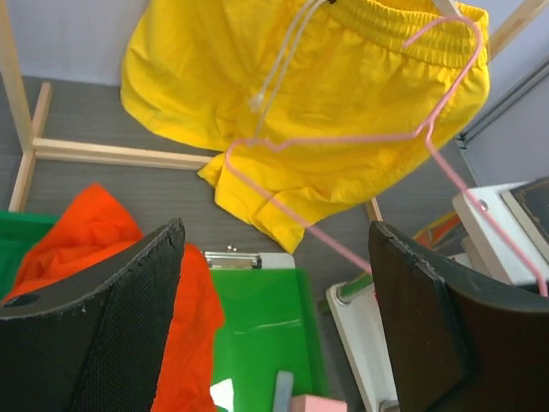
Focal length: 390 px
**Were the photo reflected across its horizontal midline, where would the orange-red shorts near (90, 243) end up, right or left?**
left

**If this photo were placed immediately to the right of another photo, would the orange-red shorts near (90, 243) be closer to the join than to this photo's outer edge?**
yes

